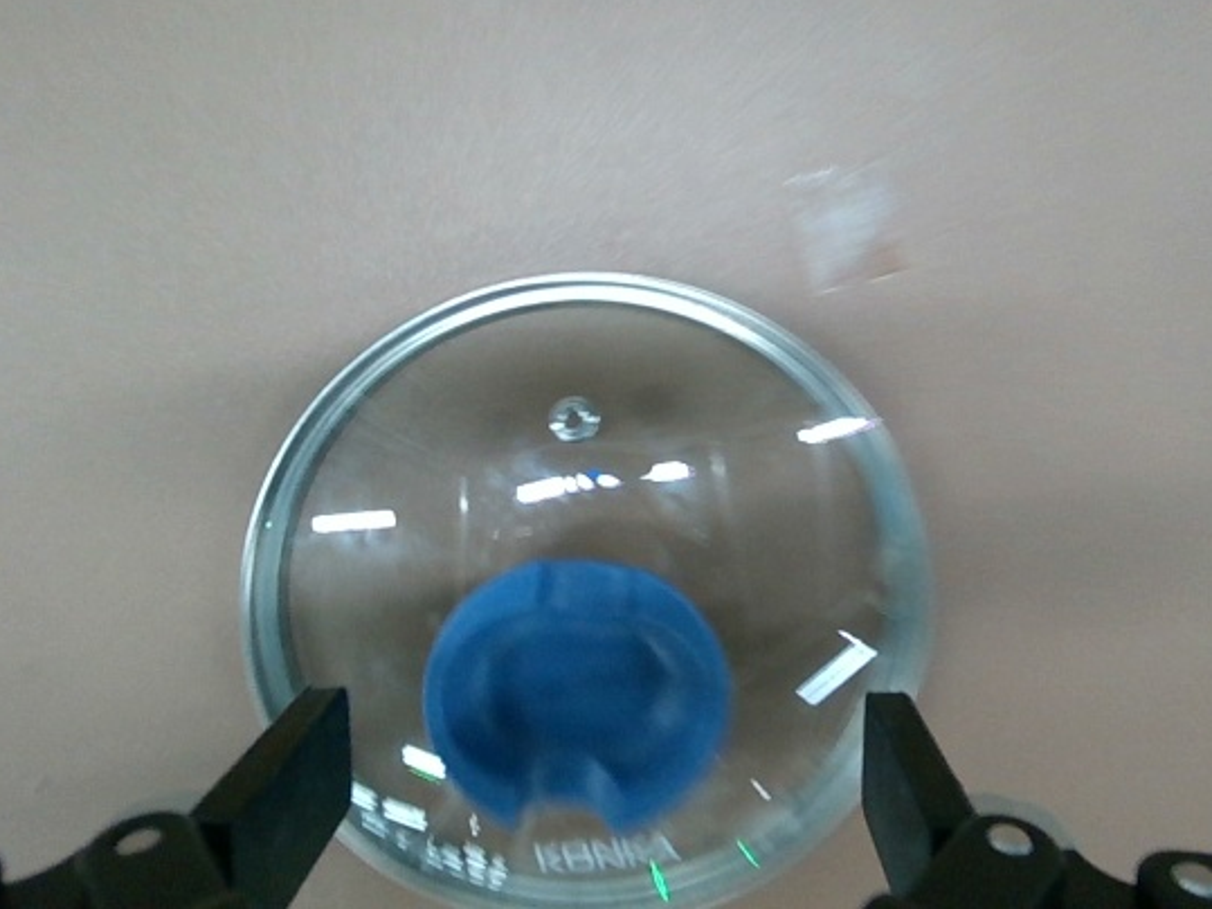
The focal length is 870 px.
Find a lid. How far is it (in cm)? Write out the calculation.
Position in the image: (592, 536)
Edges: (246, 590), (929, 590)
Span in the image = 929 - 246 = 683 px
Real span ~ 17.7 cm
Distance = focal length * real span / span in the image = 870 * 17.7 / 683 = 22.5 cm
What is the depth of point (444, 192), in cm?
21.2
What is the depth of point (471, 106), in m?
0.210
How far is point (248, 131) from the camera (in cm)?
20.8
